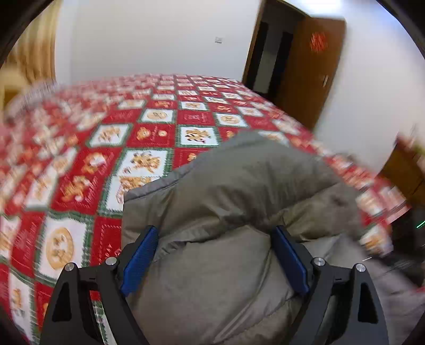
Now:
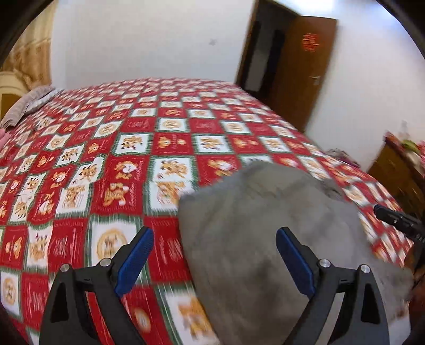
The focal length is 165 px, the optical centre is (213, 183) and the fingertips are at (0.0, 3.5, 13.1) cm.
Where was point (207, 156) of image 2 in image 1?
[188, 149]
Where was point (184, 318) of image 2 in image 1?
out of view
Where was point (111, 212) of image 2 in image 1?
[66, 209]
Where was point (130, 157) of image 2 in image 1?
[102, 149]
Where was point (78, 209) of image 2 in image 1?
[40, 203]
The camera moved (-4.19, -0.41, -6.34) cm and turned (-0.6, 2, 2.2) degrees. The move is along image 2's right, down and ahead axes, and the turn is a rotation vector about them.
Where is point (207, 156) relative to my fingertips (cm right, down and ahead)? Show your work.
Same point in image 1: (188, 149)
Lens distortion: small
Corrected for the turn = (188, 149) rotated by (0.6, -2, -2.2) degrees = (181, 148)
Parallax in x = 181 − 207 = -26 px
Pixels from centre = 181 − 213 = -32 px
Depth = (focal length × move right − pixels from centre × move ahead) ÷ parallax = (165 × (-4.19) − (-32) × (-6.34)) ÷ (-26) = (-691.35 − 202.88) ÷ (-26) = -894.23 ÷ (-26) = 34.4 cm
Right of the camera ≈ -1.4 cm
Down from the camera ≈ -5.6 cm
From the fingertips = (right, down, depth) − fingertips = (-1.4, -5.6, 34.4) − (0.0, 3.5, 13.1) = (-1.4, -9.1, 21.3) cm
Between the fingers? no
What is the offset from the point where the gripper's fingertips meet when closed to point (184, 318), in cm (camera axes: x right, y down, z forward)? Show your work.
Same point in image 1: out of view, so can't triangulate
Estimated depth ≈ 12.0 cm
Right of the camera ≈ -2.9 cm
Down from the camera ≈ 13.5 cm
From the fingertips = (right, down, depth) − fingertips = (-2.9, 13.5, 12.0) − (0.0, 3.5, 13.1) = (-2.9, 10.0, -1.1) cm
Between the fingers? no
